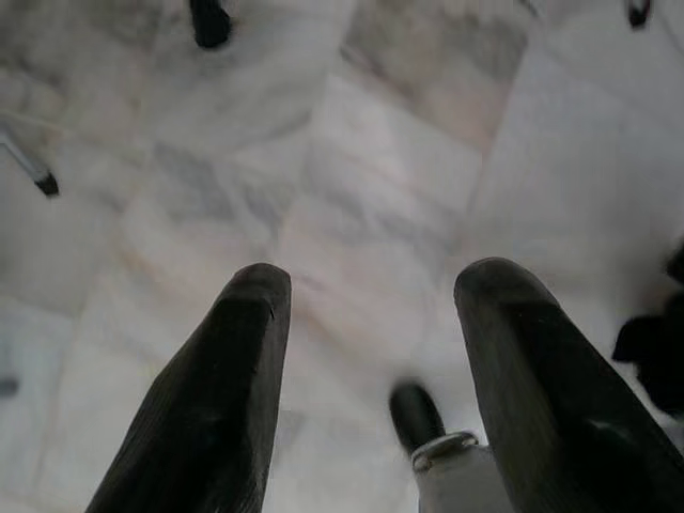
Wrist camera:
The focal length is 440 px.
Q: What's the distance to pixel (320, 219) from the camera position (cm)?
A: Around 71.4 centimetres.
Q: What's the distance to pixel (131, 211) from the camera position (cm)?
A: Around 74.7 centimetres.
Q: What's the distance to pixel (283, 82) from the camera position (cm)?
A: Around 77.7 centimetres.
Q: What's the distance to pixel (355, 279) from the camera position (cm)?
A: Around 69.8 centimetres.
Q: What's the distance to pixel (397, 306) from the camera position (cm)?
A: Around 68.9 centimetres.
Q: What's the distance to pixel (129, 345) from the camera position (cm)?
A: Around 70.0 centimetres.
